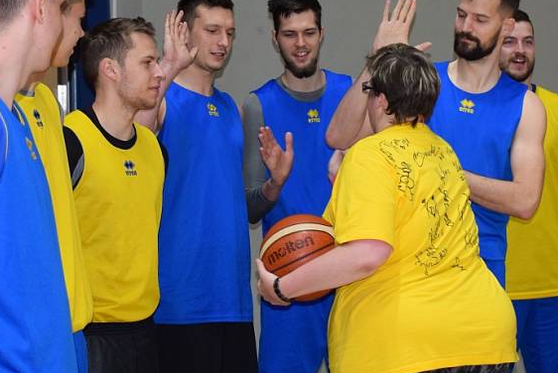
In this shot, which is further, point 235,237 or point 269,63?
point 269,63

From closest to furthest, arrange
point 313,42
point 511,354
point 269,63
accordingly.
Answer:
point 511,354, point 313,42, point 269,63

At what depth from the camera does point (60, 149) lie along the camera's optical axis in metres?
2.05

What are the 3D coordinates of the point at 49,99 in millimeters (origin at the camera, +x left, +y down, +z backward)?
(546, -206, -2136)

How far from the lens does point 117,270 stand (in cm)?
256

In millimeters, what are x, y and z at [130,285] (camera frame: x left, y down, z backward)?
(426, 284, -2596)

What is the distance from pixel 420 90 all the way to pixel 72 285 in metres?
1.06

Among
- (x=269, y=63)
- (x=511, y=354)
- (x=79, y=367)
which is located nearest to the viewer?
(x=79, y=367)

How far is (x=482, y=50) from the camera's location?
336 cm

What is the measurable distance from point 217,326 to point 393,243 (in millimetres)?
1151

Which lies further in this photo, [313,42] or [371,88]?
[313,42]

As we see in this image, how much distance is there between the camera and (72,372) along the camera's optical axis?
168 cm

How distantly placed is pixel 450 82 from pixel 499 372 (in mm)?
1363

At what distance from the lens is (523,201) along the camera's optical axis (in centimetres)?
315

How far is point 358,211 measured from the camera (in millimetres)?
2253

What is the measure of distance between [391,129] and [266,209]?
3.98ft

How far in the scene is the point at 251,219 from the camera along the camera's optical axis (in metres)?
3.60

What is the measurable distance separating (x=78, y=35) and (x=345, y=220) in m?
0.80

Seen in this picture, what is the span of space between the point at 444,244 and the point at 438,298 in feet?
0.46

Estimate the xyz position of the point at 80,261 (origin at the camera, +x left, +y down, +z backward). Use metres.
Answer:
(0.43, 0.16, -1.98)

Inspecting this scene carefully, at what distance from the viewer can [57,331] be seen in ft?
5.34

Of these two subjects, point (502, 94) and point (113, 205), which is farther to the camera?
point (502, 94)

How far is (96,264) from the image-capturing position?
2.54 meters
